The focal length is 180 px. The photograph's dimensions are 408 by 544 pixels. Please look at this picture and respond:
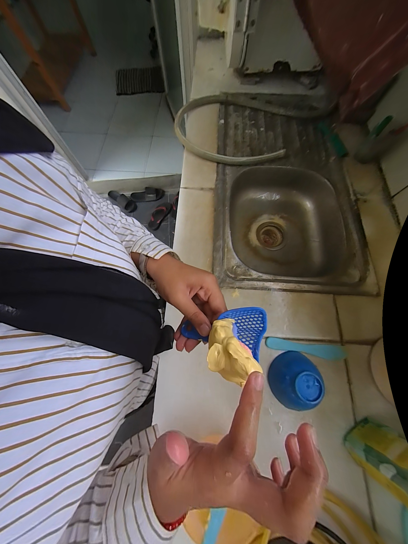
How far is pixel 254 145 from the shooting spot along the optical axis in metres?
0.579

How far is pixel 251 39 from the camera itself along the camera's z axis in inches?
20.95

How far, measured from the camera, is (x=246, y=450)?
108mm

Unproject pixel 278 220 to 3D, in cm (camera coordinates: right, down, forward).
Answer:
(25.5, -17.7, 62.5)

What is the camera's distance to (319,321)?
0.414 meters

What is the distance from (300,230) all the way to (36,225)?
0.659m

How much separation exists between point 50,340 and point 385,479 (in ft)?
1.570

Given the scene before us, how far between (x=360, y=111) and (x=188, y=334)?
2.711 feet

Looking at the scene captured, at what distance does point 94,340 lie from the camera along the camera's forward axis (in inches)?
6.22

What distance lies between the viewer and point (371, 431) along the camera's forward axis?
31.5cm

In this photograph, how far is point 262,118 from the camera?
24.38 inches

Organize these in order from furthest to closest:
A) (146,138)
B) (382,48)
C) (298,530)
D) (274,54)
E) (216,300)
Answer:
(146,138) → (274,54) → (382,48) → (216,300) → (298,530)

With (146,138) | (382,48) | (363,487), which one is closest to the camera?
(382,48)

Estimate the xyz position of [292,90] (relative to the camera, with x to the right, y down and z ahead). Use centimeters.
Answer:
(31.7, -65.0, 65.1)

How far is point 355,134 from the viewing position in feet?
1.941

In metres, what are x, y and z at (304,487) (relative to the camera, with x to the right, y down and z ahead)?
(0.057, 0.123, 0.104)

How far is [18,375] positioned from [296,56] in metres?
0.949

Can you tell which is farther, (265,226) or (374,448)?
(265,226)

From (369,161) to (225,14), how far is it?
597mm

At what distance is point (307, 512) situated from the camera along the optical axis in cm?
10.0

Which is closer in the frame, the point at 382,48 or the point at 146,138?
the point at 382,48

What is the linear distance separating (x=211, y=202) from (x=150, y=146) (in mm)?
1504

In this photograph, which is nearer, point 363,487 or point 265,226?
point 363,487
